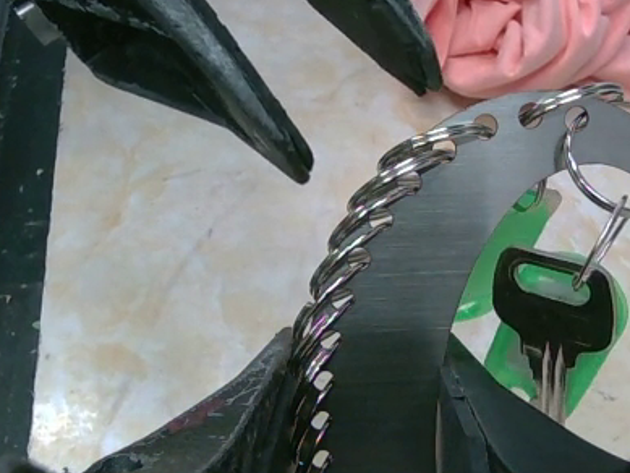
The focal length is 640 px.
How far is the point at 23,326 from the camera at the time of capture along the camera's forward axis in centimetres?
28.5

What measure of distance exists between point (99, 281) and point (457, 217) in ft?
0.680

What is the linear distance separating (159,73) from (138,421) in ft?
0.465

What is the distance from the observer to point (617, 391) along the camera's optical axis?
264 millimetres

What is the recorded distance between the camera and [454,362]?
11.9 centimetres

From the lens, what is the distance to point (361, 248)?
0.386 ft

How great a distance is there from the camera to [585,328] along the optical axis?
144 mm

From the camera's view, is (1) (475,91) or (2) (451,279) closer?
(2) (451,279)

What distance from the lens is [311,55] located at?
0.406m

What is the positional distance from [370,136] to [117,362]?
18.3 cm

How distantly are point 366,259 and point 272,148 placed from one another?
0.027 metres

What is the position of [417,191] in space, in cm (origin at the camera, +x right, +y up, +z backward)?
(1.9, 0.8, -11.4)

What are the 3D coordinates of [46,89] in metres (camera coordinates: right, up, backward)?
(-0.151, 0.083, -0.381)

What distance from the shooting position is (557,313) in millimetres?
144

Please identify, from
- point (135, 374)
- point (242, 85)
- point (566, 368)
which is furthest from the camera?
point (135, 374)

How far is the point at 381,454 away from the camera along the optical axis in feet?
0.391

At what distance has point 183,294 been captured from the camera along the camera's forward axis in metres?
0.282

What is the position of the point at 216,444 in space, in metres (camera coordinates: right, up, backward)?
(-0.012, -0.026, -0.081)

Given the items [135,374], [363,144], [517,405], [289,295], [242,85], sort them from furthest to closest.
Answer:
[363,144], [289,295], [135,374], [242,85], [517,405]

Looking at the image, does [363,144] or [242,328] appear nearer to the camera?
[242,328]

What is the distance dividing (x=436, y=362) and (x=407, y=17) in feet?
0.213

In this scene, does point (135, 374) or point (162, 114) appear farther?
point (162, 114)
